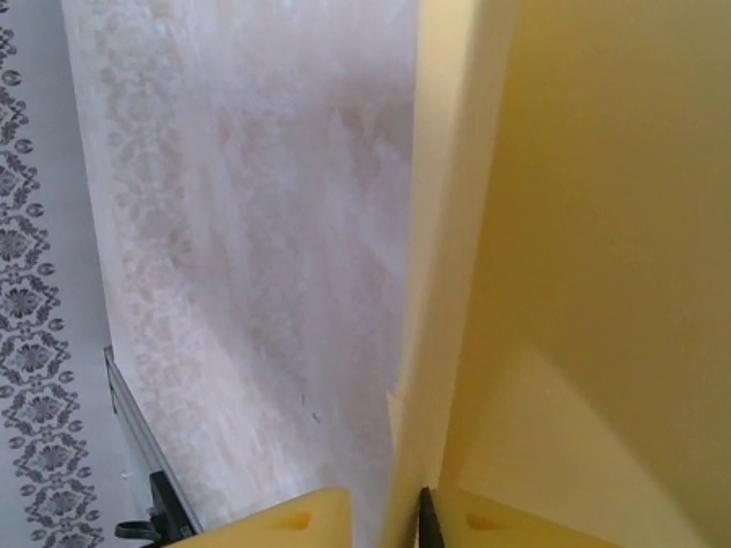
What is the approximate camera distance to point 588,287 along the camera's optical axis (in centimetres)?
9.9

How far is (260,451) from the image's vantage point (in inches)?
10.80

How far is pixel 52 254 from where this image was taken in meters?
0.619

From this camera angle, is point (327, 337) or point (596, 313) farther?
point (327, 337)

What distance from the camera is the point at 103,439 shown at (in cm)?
70.3

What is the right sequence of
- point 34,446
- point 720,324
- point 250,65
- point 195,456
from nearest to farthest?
point 720,324
point 250,65
point 195,456
point 34,446

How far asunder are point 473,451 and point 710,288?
0.209 feet

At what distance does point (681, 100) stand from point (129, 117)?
353 mm

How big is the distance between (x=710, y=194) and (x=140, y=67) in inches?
12.39

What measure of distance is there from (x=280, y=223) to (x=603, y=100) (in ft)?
0.441

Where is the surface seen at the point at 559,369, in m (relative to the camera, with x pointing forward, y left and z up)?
(0.107, -0.033, -0.016)

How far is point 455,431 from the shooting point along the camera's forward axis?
0.135 m

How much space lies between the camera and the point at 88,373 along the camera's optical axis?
0.673 meters

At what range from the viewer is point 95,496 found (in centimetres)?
71.9

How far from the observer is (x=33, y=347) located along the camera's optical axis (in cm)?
63.7

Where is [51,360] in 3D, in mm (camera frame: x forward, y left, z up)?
(649, 315, -87)

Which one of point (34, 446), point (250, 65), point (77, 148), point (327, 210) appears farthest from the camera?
point (34, 446)

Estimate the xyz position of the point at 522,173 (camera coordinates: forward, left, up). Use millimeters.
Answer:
(107, -26, 17)

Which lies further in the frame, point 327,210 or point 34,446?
point 34,446

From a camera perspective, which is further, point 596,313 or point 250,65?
point 250,65

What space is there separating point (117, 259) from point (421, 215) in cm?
40.9

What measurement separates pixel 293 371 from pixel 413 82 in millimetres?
122

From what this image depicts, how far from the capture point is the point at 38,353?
641mm
